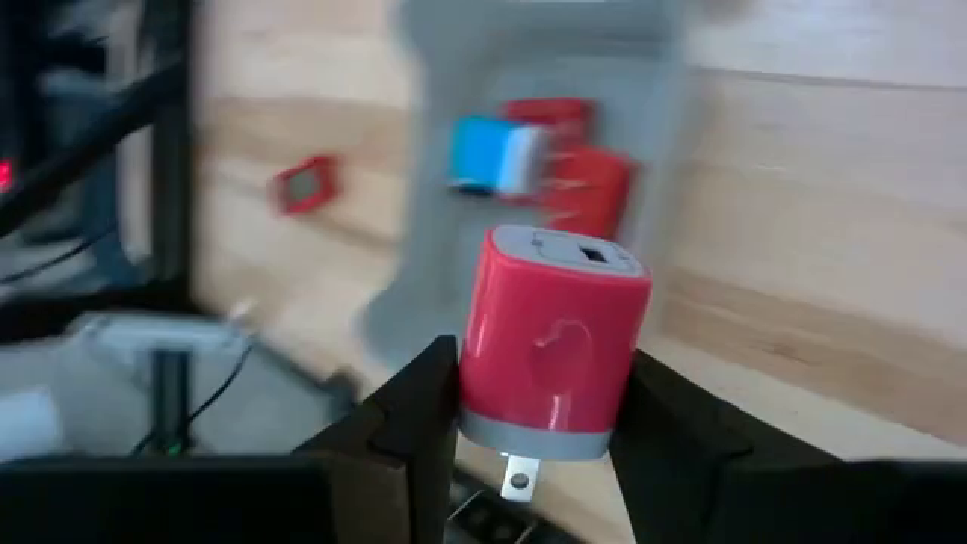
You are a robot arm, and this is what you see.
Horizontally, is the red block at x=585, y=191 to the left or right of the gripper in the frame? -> right
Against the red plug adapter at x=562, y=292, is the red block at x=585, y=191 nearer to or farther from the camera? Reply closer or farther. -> farther
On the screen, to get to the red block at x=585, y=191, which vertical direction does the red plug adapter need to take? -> up
